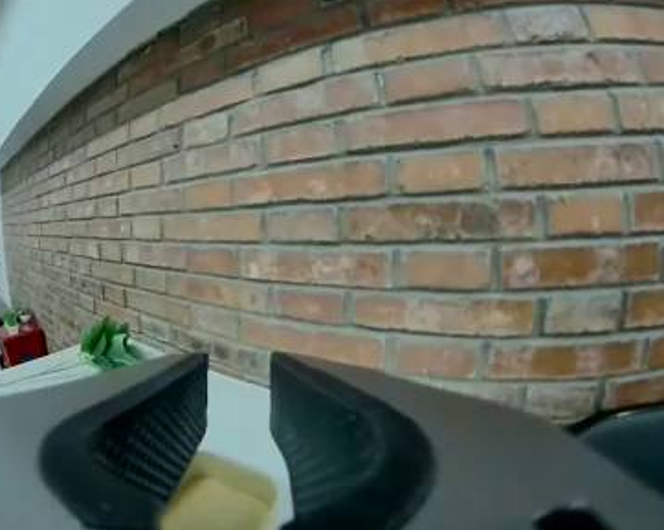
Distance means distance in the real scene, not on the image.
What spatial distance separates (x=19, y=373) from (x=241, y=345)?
0.445m

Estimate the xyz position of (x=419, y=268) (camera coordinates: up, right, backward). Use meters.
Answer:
(-0.006, 0.107, -0.357)

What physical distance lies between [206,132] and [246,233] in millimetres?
196

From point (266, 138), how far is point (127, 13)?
350mm

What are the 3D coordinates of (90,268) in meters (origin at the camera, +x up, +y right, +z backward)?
(-0.037, -0.671, -0.590)

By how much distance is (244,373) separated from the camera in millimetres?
467

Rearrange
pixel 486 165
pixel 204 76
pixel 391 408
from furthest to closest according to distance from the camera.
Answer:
pixel 204 76 > pixel 486 165 > pixel 391 408

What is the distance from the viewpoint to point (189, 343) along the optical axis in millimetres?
499

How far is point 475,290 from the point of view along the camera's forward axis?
343mm

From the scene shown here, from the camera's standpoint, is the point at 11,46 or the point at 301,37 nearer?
the point at 301,37

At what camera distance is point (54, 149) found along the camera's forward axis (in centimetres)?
59.1

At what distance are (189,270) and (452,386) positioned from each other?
17.87 inches

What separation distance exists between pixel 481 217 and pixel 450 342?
0.154m

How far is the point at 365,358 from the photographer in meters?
0.398

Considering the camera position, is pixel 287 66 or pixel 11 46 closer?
pixel 287 66

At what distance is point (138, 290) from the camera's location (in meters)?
0.528

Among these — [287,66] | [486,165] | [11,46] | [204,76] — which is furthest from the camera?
[11,46]

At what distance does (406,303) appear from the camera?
0.370 metres

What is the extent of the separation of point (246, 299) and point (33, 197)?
3.887 ft

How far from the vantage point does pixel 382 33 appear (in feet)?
0.994

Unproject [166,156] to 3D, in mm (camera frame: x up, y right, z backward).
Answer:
(210, -316, -441)

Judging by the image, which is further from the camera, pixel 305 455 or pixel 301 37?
pixel 301 37

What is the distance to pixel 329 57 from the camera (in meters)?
0.327
